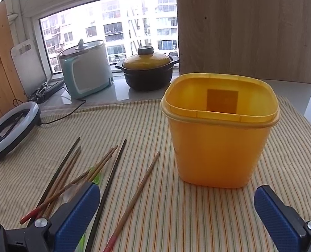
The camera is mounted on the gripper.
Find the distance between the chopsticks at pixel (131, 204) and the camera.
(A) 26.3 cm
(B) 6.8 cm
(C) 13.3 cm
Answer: (A)
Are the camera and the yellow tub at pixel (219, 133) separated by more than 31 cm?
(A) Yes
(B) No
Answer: (B)
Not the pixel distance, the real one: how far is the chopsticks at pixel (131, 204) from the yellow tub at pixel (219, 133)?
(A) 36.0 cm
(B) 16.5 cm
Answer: (B)
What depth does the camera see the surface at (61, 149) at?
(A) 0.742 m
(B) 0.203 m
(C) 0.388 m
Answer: (C)
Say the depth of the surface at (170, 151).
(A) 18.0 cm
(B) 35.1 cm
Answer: (B)
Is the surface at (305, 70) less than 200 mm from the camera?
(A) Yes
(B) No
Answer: (B)
